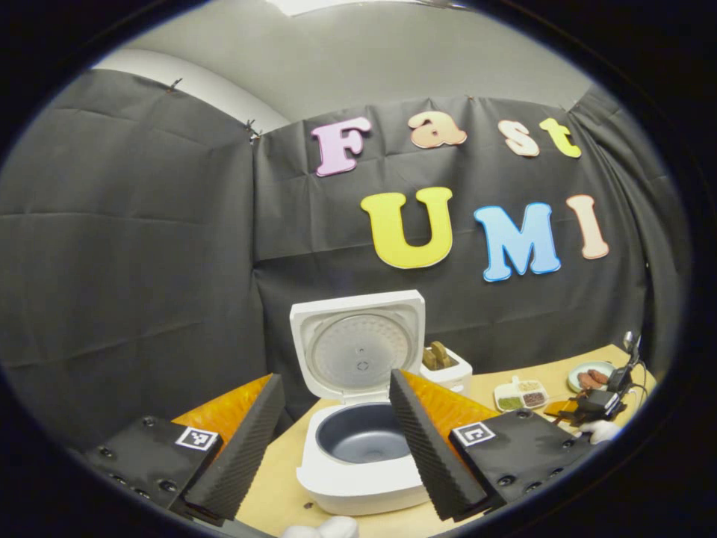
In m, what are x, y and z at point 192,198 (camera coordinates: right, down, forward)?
(-0.651, -0.326, 0.741)

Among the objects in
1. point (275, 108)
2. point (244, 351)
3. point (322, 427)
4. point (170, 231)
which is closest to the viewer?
point (322, 427)

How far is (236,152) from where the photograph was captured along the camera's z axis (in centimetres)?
100.5

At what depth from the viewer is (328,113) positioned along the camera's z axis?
3.540 feet

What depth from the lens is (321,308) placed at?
438mm

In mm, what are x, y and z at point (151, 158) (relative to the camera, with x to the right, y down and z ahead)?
(-729, -467, 525)

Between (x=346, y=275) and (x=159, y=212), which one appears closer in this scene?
(x=159, y=212)

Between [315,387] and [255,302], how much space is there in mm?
666

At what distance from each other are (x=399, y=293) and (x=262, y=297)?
0.786m

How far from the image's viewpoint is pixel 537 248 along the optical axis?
787mm

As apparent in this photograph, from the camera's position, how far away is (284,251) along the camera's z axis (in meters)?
1.036

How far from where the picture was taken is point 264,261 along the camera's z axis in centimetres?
105.1

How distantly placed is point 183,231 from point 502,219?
4.065ft

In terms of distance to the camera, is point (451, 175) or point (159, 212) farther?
point (451, 175)

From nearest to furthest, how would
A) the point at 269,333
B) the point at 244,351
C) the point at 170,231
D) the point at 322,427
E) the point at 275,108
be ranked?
the point at 322,427, the point at 170,231, the point at 244,351, the point at 269,333, the point at 275,108

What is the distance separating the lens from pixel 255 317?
98.3 centimetres

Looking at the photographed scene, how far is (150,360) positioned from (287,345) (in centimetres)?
62.2

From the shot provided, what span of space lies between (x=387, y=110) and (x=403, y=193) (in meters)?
0.592

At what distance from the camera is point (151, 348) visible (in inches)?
19.41

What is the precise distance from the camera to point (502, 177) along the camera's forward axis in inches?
32.44

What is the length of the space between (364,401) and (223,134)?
1.424m

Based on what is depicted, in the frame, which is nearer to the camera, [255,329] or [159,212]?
[159,212]

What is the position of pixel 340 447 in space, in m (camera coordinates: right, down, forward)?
(-0.024, 0.449, 0.386)
